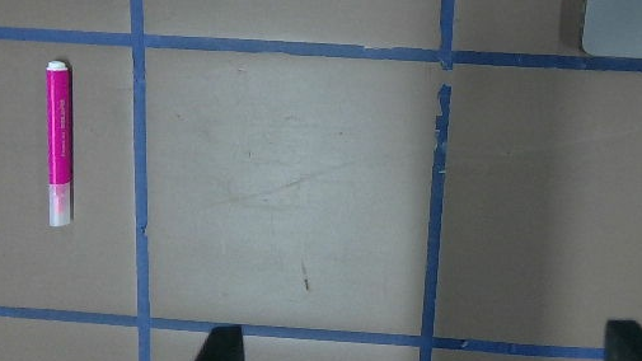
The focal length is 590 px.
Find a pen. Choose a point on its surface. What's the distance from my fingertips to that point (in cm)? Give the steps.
Where the fingertips would meet: pixel (420, 335), depth ≈ 16.0 cm
Pen: pixel (59, 144), depth ≈ 47.2 cm
Forward = object depth - fingertip depth = 47.2 - 16.0 = 31.2 cm
Right of the fingertips ≈ -26.5 cm
Down from the fingertips ≈ -4.2 cm
Distance = √(forward² + right² + down²) = √(31.2² + (-26.5)² + (-4.2)²) = 41.2 cm
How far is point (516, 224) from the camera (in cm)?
47.6
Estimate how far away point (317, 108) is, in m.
0.466
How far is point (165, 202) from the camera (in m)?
0.486
